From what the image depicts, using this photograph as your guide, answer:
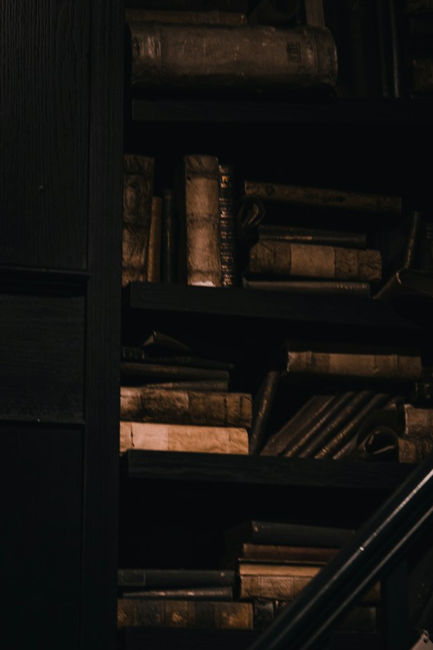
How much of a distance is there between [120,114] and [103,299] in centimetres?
37

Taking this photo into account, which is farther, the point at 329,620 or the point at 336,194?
the point at 336,194

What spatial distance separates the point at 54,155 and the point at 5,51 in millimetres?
216

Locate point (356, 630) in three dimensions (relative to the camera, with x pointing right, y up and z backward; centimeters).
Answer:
(27, -58, -231)

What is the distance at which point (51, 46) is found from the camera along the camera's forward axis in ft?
7.63

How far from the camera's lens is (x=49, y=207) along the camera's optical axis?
7.44 feet

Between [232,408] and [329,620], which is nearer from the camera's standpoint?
[329,620]

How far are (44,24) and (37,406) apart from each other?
73cm

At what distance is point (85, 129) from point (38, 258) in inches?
10.6

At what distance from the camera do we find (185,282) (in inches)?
96.1

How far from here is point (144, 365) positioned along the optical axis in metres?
2.40

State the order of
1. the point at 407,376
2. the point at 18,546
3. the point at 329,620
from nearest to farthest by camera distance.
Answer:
the point at 329,620 → the point at 18,546 → the point at 407,376

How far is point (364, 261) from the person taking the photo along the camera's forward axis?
2537mm

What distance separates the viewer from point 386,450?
2435 millimetres

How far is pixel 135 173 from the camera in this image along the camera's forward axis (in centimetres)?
247

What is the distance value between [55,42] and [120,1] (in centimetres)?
16

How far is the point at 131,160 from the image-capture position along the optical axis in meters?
2.46

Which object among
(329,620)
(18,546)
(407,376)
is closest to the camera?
(329,620)

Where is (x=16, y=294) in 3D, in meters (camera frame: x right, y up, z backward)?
(-0.36, 0.06, -2.24)

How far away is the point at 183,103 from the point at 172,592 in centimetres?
96

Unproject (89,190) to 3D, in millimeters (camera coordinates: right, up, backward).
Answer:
(-236, 250, -2289)

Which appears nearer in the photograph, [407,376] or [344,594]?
[344,594]

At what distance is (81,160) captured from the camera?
7.55 feet
